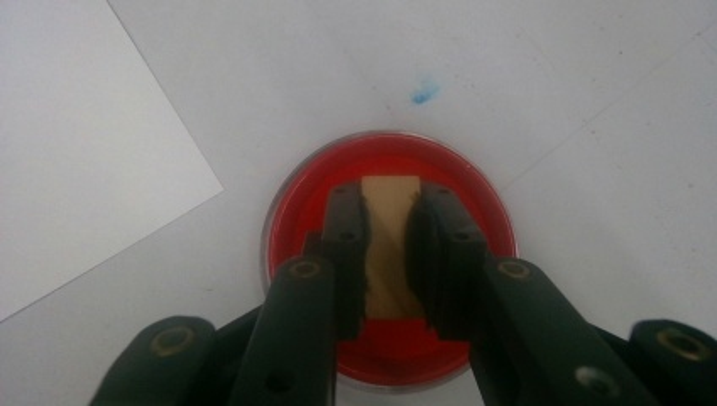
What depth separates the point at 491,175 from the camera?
135 millimetres

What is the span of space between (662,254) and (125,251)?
0.615ft

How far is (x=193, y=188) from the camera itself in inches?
4.88

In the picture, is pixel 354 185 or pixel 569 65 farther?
pixel 569 65

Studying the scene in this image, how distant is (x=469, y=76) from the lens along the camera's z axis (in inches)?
5.62

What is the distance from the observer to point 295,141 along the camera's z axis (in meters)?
0.131

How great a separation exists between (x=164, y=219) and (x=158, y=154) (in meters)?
0.023

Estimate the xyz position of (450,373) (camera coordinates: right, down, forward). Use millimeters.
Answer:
(26, 48, 103)

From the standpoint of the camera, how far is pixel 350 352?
104 millimetres

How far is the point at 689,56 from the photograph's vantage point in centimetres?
15.4

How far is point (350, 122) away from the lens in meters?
0.134

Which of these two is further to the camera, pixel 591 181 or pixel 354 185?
pixel 591 181

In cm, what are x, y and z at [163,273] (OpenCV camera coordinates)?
(-6.3, 2.3, 11.8)

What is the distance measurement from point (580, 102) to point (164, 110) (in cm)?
15.7

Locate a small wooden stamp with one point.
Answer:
[389, 246]

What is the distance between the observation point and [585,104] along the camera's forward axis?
0.145 metres

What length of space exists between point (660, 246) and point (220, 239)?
15.8 centimetres
